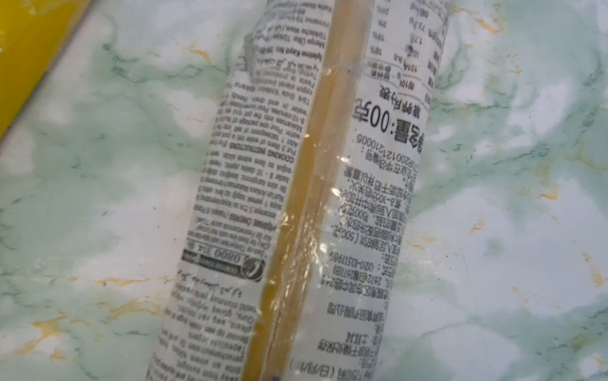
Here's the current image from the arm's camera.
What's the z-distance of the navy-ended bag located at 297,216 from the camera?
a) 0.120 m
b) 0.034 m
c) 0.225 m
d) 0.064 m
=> a
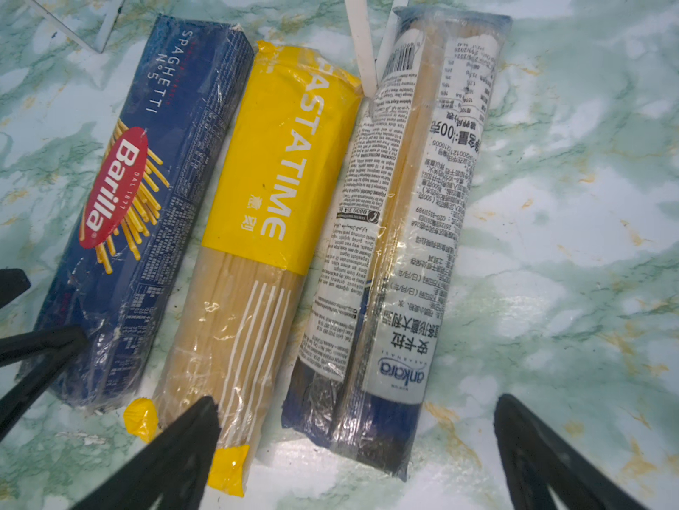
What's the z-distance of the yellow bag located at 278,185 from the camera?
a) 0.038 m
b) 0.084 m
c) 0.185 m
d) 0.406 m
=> c
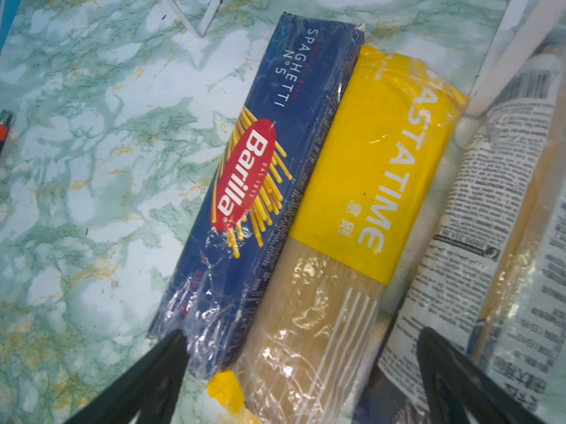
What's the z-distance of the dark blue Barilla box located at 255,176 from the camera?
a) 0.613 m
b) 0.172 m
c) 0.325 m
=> b
